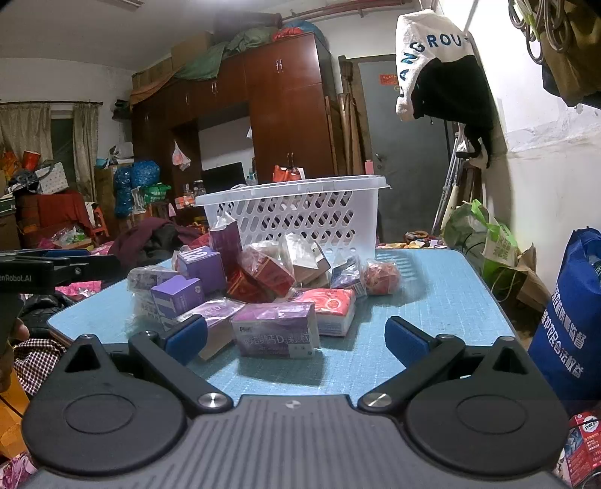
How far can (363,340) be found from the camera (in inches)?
9.08

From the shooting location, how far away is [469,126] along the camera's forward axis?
3.317 ft

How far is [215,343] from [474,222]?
88.9cm

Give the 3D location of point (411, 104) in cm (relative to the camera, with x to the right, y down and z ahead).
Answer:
(49.6, -64.3, 103.4)

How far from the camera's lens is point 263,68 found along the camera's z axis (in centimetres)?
232.5

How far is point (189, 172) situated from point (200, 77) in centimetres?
119.8

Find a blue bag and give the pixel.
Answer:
[575, 331]

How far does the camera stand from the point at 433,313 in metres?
0.255

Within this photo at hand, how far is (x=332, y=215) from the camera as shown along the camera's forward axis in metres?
0.364

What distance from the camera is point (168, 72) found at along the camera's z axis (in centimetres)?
269.0

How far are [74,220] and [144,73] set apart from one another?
214.9 cm

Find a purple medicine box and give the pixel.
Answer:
(276, 335)

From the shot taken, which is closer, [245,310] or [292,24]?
[245,310]

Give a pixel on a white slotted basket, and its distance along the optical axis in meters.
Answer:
[297, 213], 0.371 meters

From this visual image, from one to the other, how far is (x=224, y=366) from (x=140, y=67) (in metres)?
4.719

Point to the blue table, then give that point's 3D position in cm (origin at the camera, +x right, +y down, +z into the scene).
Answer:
(443, 301), at (15.9, 5.5, 27.5)

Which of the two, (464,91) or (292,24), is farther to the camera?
(292,24)

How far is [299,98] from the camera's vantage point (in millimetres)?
2312

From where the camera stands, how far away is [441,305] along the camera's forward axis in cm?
26.7

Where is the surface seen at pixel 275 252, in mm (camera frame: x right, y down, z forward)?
(-26, 1, 312)
